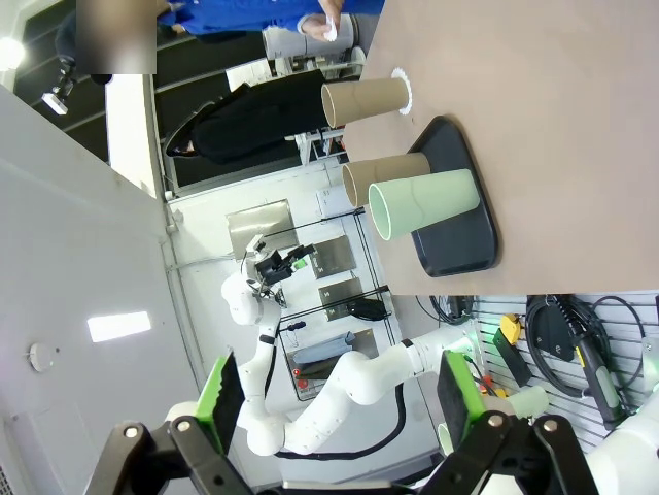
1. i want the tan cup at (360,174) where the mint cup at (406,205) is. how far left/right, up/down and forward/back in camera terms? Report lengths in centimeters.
right 5.1 / down 7.4 / back 14.3
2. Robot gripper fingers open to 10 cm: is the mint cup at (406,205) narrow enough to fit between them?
yes
